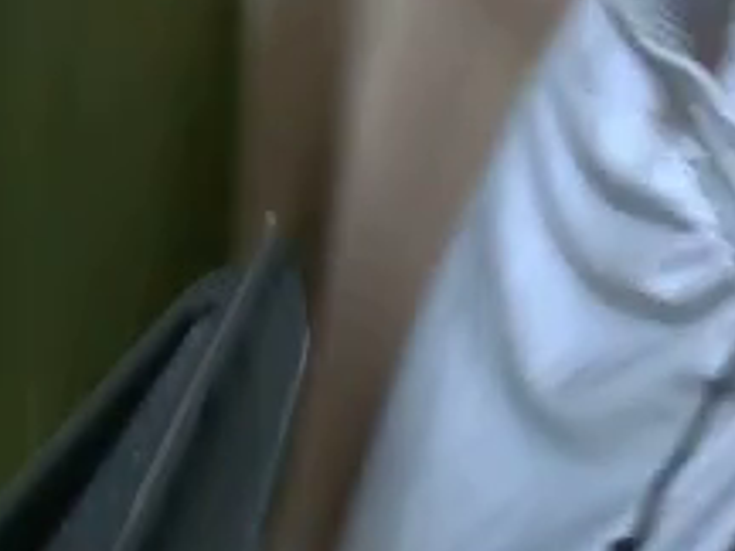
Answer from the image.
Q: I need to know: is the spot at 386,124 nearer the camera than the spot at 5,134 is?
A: No
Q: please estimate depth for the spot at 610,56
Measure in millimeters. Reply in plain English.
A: Around 425 mm.
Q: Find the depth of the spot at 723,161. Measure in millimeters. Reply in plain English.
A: Estimated at 389 mm.
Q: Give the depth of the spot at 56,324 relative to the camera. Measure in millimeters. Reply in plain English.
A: 472 mm or so.
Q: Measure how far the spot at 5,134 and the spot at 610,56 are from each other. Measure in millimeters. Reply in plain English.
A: roughly 216 mm
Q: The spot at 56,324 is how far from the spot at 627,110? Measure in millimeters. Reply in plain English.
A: Around 239 mm.
